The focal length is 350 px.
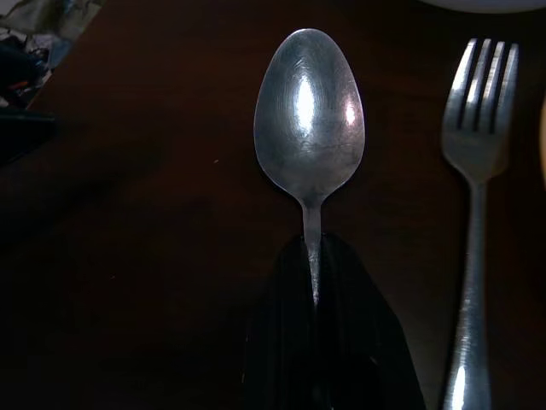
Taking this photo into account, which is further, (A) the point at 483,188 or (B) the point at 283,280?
(A) the point at 483,188

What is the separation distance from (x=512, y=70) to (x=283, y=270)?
11.7 cm

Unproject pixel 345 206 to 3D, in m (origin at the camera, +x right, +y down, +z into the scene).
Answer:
(0.023, 0.002, 0.117)

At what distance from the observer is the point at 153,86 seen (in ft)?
0.492

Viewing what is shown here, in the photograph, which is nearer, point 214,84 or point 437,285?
point 437,285

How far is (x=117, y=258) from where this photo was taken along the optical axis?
12.0 centimetres

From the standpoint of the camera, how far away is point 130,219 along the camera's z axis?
125 millimetres

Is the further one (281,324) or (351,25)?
(351,25)

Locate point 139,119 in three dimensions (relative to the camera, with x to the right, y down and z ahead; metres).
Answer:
(-0.056, -0.033, 0.143)

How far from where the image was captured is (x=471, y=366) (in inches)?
3.62

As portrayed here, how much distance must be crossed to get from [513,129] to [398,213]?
1.98 inches

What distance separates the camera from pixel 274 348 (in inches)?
2.64

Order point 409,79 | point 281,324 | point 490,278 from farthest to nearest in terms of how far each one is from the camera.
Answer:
point 409,79 → point 490,278 → point 281,324

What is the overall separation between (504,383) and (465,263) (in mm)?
32

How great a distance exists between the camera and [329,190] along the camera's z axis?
11.1cm

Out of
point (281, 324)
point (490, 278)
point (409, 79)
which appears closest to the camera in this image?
point (281, 324)

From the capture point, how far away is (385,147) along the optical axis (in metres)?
0.128

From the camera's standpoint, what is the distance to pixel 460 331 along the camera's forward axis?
97mm

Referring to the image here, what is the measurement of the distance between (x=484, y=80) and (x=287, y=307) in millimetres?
115

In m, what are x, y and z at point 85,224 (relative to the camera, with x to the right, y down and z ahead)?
(-0.069, 0.008, 0.125)

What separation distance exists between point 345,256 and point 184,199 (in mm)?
65

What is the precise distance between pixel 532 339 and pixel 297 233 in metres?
0.070

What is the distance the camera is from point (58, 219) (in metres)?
0.125
